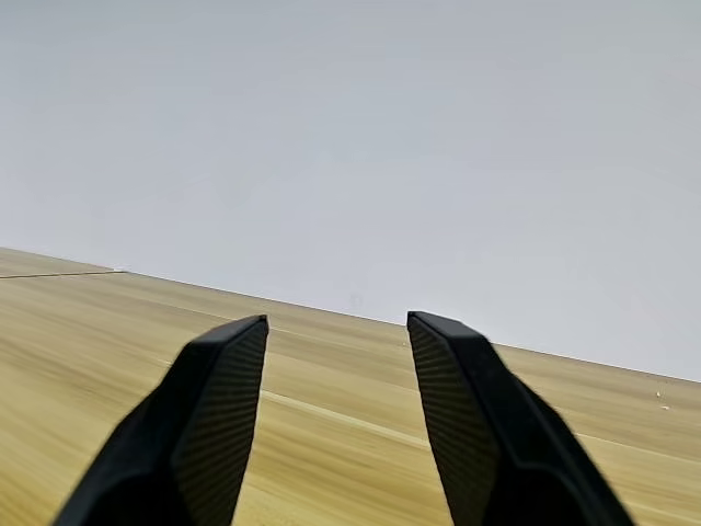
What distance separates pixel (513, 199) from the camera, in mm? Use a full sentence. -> The camera is separated from pixel (513, 199) by 566 mm.
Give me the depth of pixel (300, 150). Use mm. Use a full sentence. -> The camera is separated from pixel (300, 150) by 679 mm.
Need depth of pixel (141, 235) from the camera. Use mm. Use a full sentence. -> Pixel (141, 235) lies at roughly 874 mm from the camera.
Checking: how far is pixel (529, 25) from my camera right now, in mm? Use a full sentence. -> The estimated depth of pixel (529, 25) from the camera is 503 mm.
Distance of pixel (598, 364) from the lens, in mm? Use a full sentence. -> From the viewpoint of this photo, pixel (598, 364) is 591 mm away.
